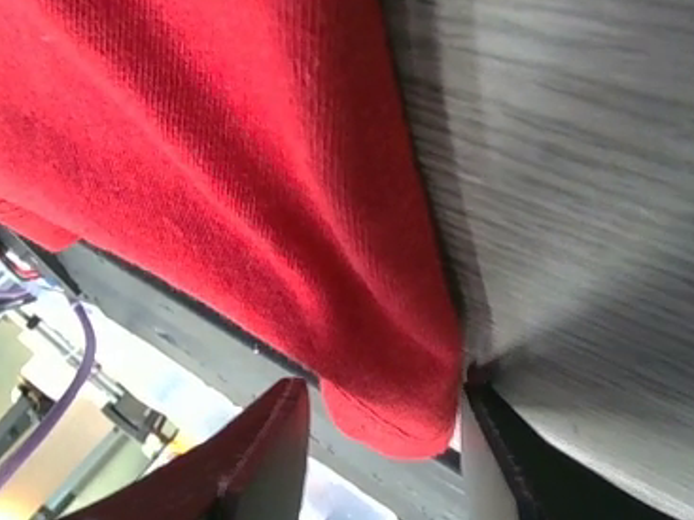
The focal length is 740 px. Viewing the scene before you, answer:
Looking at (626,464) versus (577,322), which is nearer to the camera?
(577,322)

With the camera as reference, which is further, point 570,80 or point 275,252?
point 275,252

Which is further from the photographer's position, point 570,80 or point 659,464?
point 659,464

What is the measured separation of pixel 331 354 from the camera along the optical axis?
125 mm

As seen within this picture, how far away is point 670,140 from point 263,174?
0.059 m

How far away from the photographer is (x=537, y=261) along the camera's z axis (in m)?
0.096

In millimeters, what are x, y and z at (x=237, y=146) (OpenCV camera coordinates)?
(-15, -16, 106)

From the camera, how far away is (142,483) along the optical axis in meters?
0.088

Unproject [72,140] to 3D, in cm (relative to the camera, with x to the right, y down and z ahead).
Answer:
(-5.0, -2.1, 13.9)

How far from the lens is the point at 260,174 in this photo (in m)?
0.108

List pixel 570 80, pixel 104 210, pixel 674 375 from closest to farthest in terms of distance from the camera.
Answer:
pixel 570 80 < pixel 674 375 < pixel 104 210

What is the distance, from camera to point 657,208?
0.239 ft

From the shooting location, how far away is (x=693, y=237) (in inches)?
2.85

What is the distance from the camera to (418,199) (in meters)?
0.099

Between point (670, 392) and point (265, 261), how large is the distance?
0.212 feet

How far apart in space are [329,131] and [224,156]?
1.00 inches

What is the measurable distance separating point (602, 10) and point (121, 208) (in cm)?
10.1

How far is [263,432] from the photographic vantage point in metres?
0.105

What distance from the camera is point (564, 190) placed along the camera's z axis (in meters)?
0.081

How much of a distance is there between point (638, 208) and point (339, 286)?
5.3 cm

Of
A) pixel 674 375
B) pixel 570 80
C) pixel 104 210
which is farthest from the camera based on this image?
pixel 104 210

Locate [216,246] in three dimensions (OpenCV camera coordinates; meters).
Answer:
(-0.022, -0.002, 0.128)

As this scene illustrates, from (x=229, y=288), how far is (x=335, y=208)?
0.040 meters
